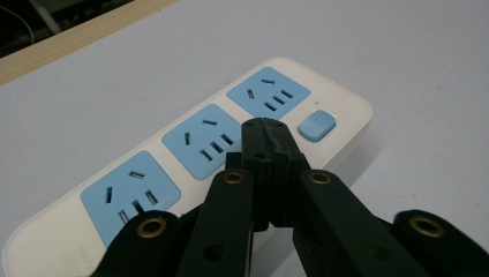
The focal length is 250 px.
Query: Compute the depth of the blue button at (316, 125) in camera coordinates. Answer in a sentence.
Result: From the lens, the blue button at (316, 125) is about 11.9 cm away.
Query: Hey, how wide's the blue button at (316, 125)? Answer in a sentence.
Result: The span of the blue button at (316, 125) from edge to edge is 1.2 cm.
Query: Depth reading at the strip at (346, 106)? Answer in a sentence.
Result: Seen from the camera, the strip at (346, 106) lies at a depth of 12.6 cm.
